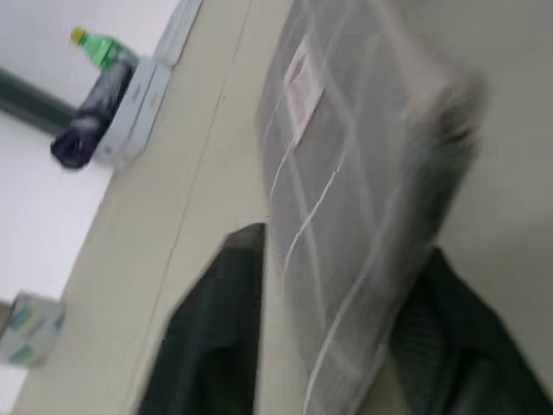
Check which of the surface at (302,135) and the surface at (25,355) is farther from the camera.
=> The surface at (25,355).
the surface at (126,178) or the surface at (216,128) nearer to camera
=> The surface at (216,128).
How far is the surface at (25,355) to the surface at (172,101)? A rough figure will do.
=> 384 millimetres.
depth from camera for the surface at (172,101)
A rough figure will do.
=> 545 millimetres.
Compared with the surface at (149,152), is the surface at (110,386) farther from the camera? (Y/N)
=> N.
